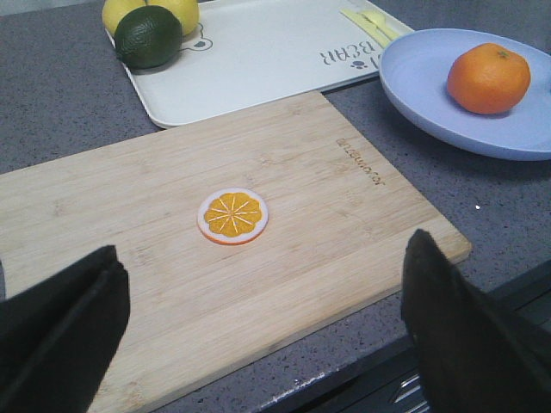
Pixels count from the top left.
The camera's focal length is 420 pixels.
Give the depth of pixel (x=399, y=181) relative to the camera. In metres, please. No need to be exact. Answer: around 0.37 m
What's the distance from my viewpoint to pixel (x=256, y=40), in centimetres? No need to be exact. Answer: around 57 cm
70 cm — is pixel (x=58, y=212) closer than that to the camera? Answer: yes
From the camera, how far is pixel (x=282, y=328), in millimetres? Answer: around 281 mm
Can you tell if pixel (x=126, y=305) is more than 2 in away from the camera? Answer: yes
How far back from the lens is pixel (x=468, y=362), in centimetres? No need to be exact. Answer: around 8 cm
